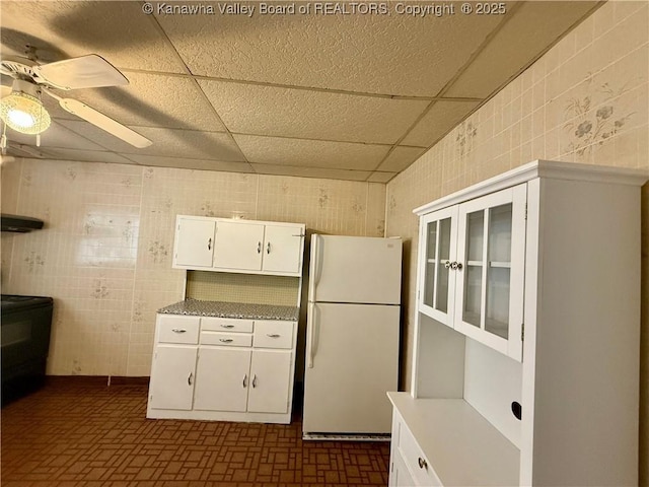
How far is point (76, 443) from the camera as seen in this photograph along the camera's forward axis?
2.24 metres

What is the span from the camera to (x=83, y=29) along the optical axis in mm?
1179

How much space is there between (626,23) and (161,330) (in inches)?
122

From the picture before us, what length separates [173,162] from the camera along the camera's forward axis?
3035 millimetres

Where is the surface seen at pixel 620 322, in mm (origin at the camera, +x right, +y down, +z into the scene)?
(769, 204, 794)

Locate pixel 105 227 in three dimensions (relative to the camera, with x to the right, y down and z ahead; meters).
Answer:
(-2.27, -0.16, 3.17)

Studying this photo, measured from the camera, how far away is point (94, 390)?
9.96 ft

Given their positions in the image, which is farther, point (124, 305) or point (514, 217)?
point (124, 305)

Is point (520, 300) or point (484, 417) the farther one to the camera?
point (484, 417)

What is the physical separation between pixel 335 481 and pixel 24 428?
246cm

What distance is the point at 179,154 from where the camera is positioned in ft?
9.04

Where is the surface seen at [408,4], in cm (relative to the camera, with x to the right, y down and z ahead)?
(27, -77, 98)

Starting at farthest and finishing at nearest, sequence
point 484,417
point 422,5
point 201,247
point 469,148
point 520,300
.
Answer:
point 201,247 > point 469,148 > point 484,417 > point 422,5 > point 520,300

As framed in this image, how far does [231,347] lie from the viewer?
2607 millimetres

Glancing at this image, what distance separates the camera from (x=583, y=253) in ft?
2.62

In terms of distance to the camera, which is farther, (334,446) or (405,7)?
(334,446)

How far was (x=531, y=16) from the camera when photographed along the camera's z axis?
100cm

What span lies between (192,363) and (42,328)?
1659mm

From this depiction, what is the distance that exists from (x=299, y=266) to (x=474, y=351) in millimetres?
1748

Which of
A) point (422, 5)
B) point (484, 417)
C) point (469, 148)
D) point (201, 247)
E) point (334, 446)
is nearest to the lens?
point (422, 5)

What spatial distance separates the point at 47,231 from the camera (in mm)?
3115

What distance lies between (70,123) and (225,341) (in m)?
2.00

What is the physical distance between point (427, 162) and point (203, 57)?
5.34 feet
